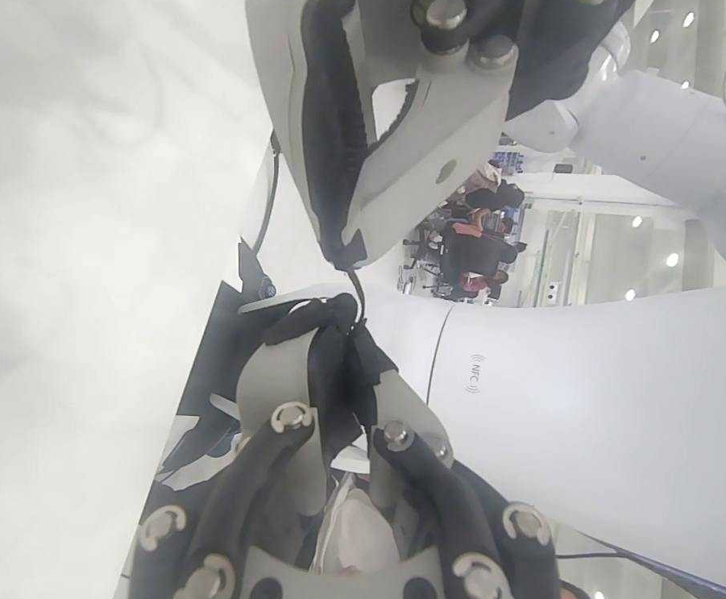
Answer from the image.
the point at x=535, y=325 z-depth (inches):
14.2
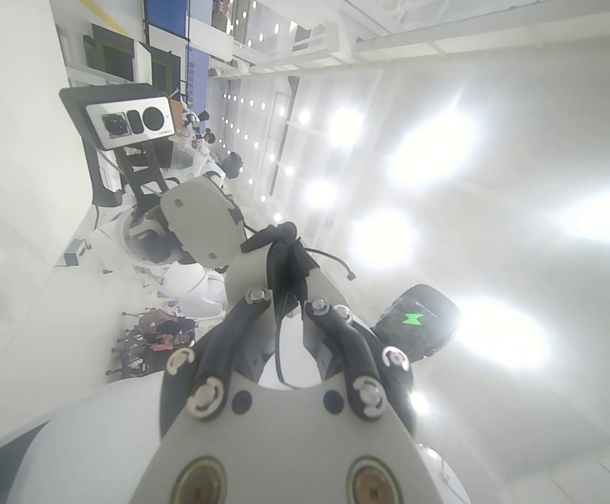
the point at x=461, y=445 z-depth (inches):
100.3
